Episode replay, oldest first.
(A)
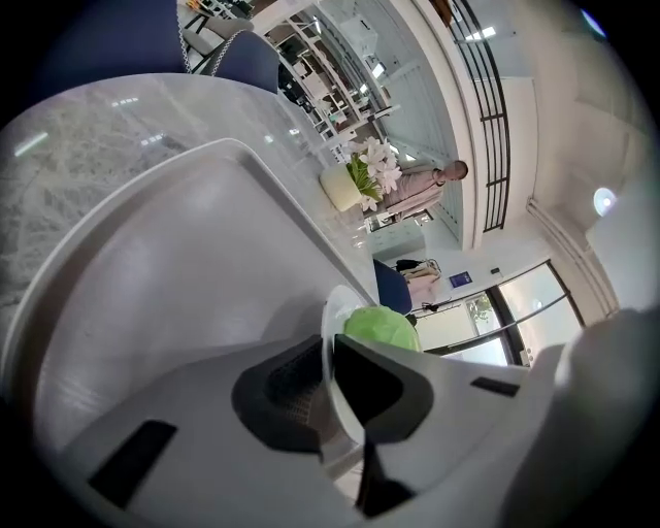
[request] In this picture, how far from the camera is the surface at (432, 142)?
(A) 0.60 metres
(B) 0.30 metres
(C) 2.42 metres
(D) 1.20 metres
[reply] C
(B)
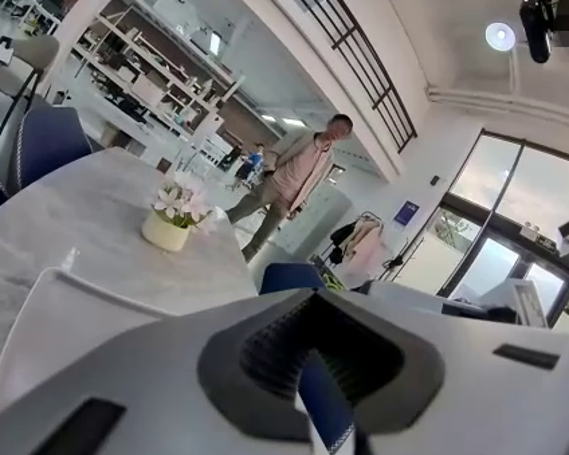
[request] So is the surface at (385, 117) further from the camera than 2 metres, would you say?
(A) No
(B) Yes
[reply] B
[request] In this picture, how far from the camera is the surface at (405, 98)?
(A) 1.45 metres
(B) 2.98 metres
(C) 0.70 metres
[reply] B
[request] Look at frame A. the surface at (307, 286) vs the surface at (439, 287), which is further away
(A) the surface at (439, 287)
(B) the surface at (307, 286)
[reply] A
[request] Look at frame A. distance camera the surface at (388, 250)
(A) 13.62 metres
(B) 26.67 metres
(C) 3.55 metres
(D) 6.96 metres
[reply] C
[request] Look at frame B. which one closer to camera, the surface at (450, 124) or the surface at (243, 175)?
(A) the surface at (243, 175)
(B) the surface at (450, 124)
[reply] B
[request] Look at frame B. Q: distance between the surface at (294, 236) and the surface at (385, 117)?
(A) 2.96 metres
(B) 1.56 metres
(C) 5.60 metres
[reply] A
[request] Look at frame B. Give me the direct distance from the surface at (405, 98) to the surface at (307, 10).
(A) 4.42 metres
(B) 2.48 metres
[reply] B
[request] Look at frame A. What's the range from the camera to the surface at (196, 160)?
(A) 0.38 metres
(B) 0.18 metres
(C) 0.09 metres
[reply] C
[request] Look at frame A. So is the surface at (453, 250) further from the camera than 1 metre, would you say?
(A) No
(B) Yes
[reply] B
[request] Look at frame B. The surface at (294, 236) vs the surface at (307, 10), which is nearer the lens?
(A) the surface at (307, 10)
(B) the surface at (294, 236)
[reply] A
